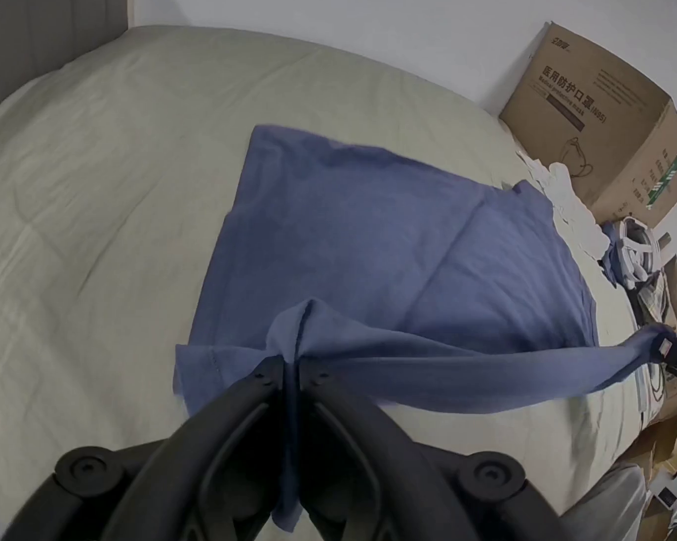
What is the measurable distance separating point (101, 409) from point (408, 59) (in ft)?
3.827

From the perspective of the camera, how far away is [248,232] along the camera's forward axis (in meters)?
0.256

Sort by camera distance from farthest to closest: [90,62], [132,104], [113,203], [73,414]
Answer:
1. [90,62]
2. [132,104]
3. [113,203]
4. [73,414]

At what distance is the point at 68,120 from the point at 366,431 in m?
0.523

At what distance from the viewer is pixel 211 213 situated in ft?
0.828

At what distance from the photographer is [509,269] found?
36.8 centimetres

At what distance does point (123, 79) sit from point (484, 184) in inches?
28.63

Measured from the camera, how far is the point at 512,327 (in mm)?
311

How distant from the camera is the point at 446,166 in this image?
46.2 centimetres

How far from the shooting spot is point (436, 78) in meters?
0.861

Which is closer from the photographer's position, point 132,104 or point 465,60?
point 132,104

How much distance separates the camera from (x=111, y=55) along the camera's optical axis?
0.382 m

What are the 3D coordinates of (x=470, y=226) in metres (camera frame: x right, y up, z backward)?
(0.197, 0.060, -0.387)

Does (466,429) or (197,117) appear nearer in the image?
(466,429)

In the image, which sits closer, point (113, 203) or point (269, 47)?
point (113, 203)

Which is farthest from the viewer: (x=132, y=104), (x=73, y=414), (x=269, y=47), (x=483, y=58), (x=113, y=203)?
(x=483, y=58)

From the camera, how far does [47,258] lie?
0.530 ft

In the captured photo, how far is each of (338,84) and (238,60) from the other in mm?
237

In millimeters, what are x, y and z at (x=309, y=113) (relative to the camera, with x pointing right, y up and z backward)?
(-41, 259, -414)

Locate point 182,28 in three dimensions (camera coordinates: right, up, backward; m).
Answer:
(-0.477, 0.783, -0.573)

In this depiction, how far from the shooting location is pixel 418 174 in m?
0.404

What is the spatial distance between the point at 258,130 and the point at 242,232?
0.582 ft

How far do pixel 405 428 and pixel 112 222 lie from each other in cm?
32.6
